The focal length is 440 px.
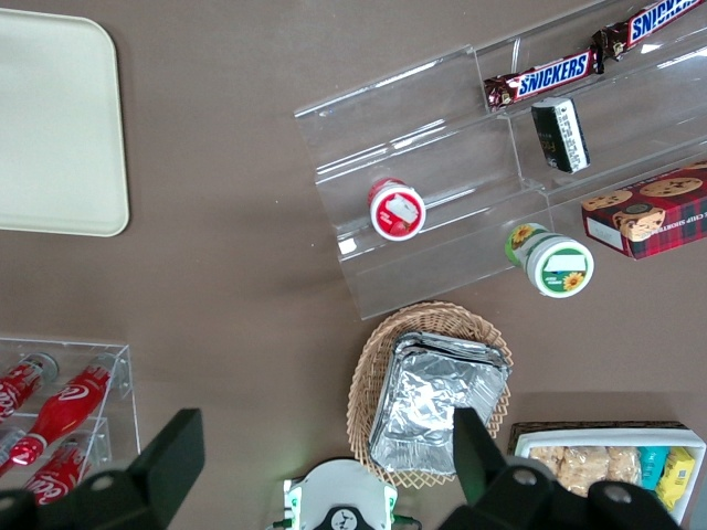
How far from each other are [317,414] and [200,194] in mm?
373

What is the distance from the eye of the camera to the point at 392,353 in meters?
0.58

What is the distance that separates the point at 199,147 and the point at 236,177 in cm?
5.7

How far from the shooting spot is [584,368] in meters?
0.68

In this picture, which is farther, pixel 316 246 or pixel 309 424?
pixel 309 424

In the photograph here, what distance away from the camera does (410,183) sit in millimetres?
577

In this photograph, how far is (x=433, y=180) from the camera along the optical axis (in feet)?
1.90

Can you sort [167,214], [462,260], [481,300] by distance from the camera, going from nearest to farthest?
1. [462,260]
2. [167,214]
3. [481,300]

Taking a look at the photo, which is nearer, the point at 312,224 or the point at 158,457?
the point at 158,457

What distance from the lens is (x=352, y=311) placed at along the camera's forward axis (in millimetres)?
639

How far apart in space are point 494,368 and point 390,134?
1.091ft

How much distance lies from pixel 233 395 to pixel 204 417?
0.189 ft

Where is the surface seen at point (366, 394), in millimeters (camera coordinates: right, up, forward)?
(9, -195, 640)

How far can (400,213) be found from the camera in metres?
0.42

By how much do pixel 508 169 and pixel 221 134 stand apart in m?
0.37

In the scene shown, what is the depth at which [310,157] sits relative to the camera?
0.56 metres

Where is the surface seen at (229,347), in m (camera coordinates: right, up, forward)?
(-0.192, -0.126, 0.643)

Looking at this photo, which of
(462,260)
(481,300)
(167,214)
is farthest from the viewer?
(481,300)

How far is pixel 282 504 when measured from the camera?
724 millimetres

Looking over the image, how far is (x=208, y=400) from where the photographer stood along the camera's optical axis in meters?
0.67

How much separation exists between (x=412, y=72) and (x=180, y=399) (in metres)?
0.57

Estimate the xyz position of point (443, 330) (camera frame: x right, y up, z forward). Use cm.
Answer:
(12.0, -10.0, 63.4)

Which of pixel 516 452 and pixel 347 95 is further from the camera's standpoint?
pixel 516 452
